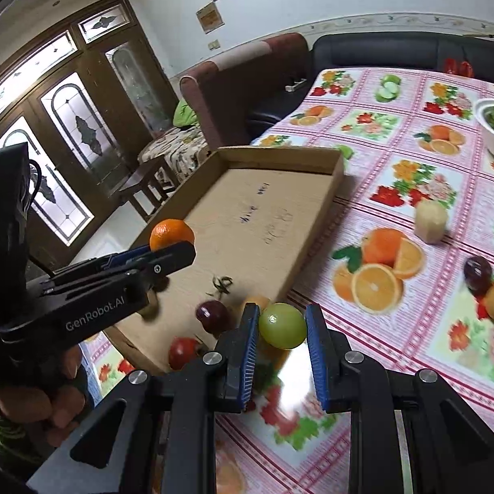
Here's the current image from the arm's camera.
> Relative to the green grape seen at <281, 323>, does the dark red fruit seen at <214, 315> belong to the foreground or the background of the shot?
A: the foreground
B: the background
B: the background
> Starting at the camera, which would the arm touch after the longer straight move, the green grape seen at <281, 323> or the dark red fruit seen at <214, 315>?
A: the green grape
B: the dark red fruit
B: the dark red fruit
